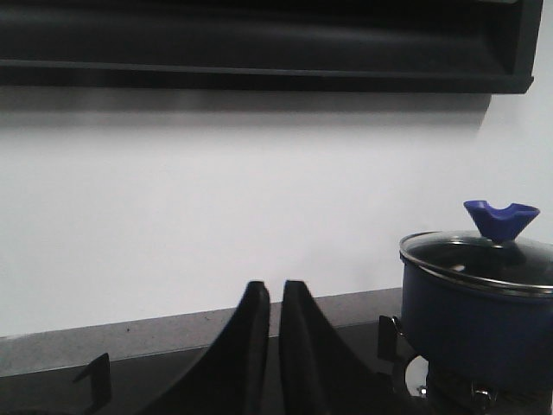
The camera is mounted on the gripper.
- From where this photo was taken, how far away is the dark range hood near column 259, row 43?
- 0.524 metres
- From where this photo was taken, how far away is pixel column 251, row 359?
- 0.072 metres
- From where this photo was taken, how far away is pixel column 494, row 290?
- 0.321 metres
- From where this photo was taken, how far away is pixel column 190, row 310?
- 0.609 metres
